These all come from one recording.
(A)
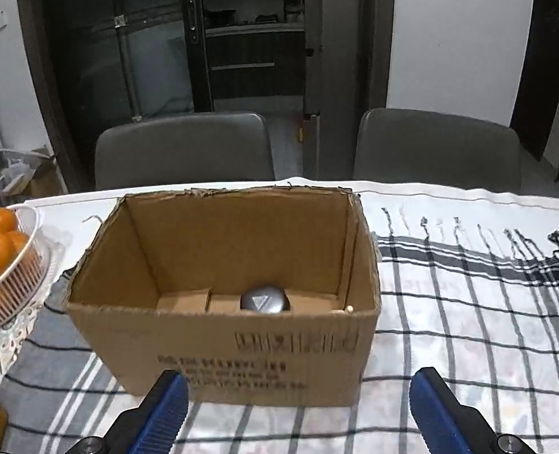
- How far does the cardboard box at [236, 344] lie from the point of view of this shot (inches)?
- 8.9 inches.
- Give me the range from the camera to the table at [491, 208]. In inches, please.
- 21.9 inches.
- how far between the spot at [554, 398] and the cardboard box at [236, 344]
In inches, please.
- 14.0 inches.
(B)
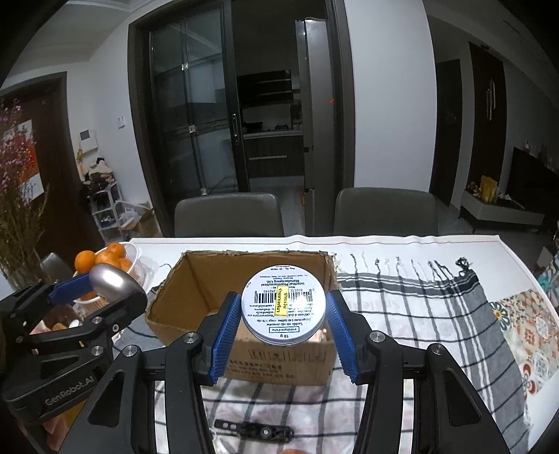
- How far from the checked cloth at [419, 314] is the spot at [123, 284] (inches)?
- 18.2 inches.
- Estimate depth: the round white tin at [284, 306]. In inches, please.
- 4.5 inches.
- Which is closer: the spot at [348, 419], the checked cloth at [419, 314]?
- The spot at [348, 419].
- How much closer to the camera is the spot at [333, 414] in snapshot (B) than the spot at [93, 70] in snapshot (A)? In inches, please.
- 44.7 inches.
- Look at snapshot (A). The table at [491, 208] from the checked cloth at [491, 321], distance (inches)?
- 10.9 inches.
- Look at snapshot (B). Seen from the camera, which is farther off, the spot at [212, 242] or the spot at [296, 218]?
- The spot at [296, 218].
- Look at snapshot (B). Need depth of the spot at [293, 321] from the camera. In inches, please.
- 4.3 inches.
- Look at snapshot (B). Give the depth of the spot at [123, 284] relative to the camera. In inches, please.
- 4.7 inches.
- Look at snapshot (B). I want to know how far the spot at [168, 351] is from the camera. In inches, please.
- 2.6 inches.
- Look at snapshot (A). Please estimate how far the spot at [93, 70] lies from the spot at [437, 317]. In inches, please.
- 66.2 inches.
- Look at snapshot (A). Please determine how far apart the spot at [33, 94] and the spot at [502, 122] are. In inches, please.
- 84.2 inches.
